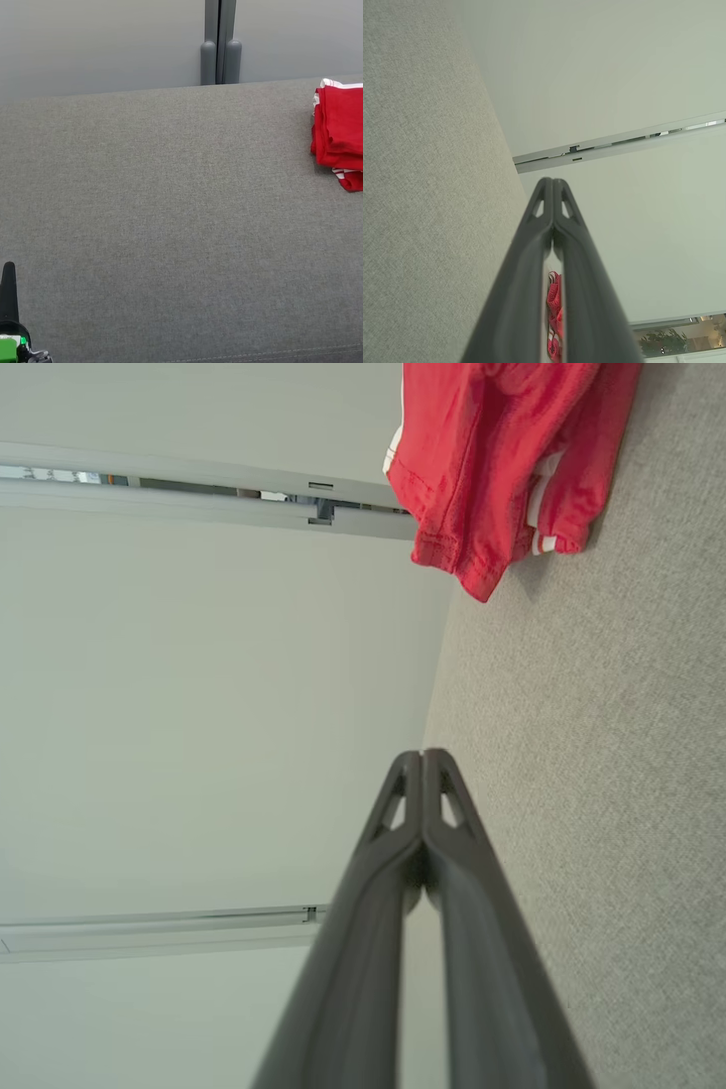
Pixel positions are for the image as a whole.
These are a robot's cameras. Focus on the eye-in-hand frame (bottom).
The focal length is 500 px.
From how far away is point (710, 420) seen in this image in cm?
15.3

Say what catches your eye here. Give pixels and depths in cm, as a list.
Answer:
- garment (508, 455): 20.7 cm

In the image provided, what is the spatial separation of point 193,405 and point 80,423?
133 millimetres

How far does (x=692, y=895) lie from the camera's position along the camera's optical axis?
16.5 cm

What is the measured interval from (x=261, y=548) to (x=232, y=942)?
0.883 metres

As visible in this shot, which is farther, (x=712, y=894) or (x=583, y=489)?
(x=583, y=489)

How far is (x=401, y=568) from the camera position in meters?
0.770

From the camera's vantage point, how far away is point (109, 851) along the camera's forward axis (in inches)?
38.90

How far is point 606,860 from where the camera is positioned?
0.207 metres

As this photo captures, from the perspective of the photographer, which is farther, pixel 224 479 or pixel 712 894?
pixel 224 479

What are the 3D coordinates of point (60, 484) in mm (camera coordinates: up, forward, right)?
(301, 642, -375)

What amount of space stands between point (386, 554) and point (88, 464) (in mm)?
398

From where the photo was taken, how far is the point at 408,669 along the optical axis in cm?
85.8

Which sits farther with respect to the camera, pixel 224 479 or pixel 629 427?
pixel 224 479

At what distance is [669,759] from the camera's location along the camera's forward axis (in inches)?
6.80

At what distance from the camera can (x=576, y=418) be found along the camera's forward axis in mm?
202

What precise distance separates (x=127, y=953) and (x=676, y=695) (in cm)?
123.5

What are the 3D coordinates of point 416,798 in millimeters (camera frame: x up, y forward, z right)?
(-13, 91, 10)
